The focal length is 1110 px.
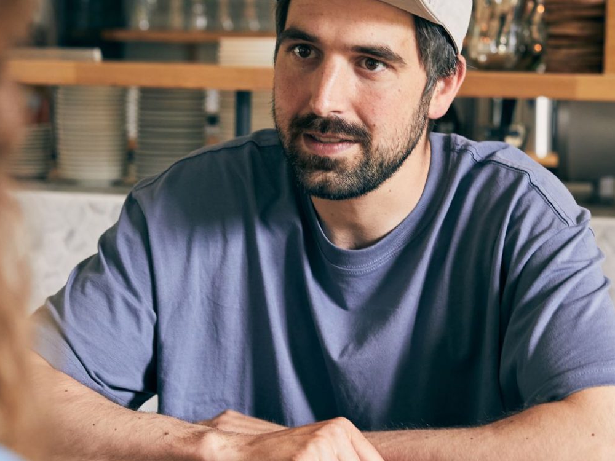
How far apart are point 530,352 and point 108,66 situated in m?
1.35

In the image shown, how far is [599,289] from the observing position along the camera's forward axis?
4.75 feet

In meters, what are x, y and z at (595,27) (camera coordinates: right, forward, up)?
(0.62, 2.44, 0.44)

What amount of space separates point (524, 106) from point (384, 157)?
4.37 ft

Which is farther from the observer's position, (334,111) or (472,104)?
(472,104)

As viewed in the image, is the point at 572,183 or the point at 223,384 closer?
the point at 223,384

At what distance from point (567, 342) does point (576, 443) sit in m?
0.13

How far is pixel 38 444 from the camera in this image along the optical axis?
2.17 ft

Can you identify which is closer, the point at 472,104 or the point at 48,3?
the point at 472,104

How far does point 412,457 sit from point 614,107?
58.1 inches

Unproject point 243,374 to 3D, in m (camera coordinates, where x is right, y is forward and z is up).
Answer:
(-0.09, 1.55, -0.20)

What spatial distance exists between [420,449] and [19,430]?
0.78 meters

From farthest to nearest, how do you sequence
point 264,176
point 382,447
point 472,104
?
point 472,104, point 264,176, point 382,447

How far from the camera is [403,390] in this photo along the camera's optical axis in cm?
153

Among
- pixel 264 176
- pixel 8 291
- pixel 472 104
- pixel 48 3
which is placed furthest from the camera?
pixel 48 3

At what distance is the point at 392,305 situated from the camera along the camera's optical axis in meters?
1.51

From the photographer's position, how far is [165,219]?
1.55m

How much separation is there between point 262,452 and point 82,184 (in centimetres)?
163

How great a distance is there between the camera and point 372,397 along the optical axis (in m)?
1.52

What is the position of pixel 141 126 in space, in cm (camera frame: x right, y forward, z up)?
(-41, 271, 26)

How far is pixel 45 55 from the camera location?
2560mm

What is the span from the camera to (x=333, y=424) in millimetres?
1271

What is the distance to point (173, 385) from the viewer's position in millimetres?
1532
